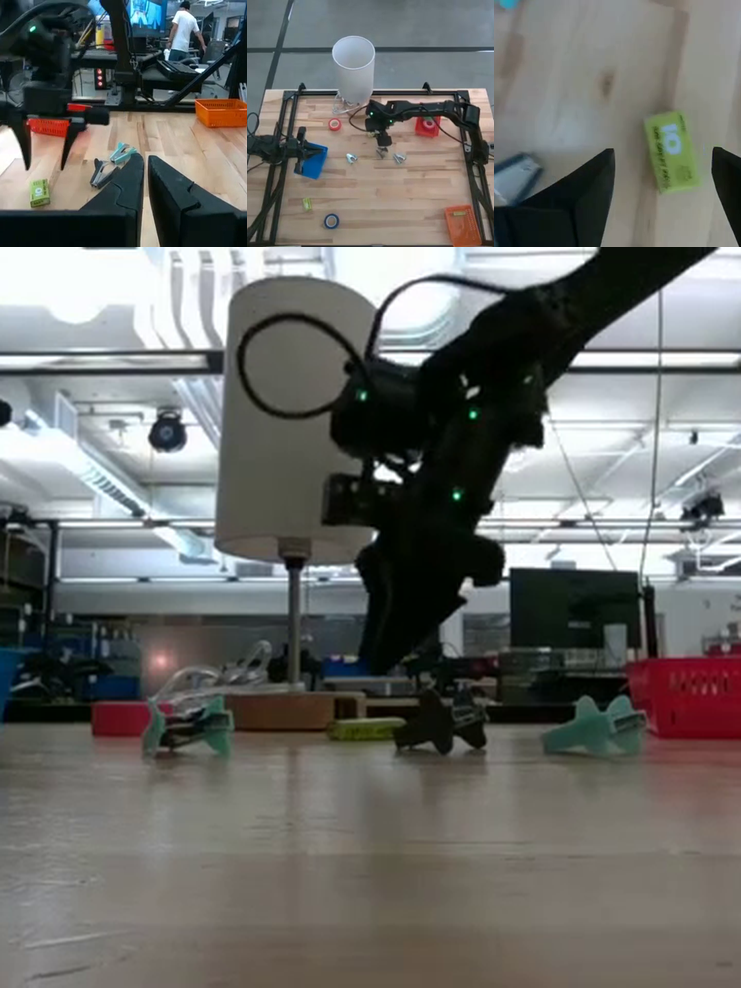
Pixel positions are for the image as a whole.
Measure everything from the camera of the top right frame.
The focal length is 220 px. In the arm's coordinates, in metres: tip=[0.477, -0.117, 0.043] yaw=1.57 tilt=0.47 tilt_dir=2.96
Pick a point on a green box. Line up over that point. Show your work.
Green box: at (671, 161)
Going straight down, the gripper lands at: (659, 157)
Offset right in the picture: about 0.008 m
Offset up in the picture: about -0.003 m
Picture right, in the arm's axes = (cos(yaw), sin(yaw)) = (cos(1.57), sin(1.57)) = (0.001, 1.000)
Picture up, in the arm's axes = (-sin(yaw), cos(yaw)) = (-1.000, 0.001)
Move = offset right * picture right + offset up * picture up = 0.008 * (0.001, 1.000) + (-0.003) * (-1.000, 0.001) = (0.003, 0.008) m
Goal = tip + move = (0.477, -0.117) + (0.003, 0.008) = (0.480, -0.109) m
Distance to move = sqrt(0.003^2 + 0.008^2) = 0.009 m
Lined up already (within 0.02 m)? 0.009 < 0.02, so yes
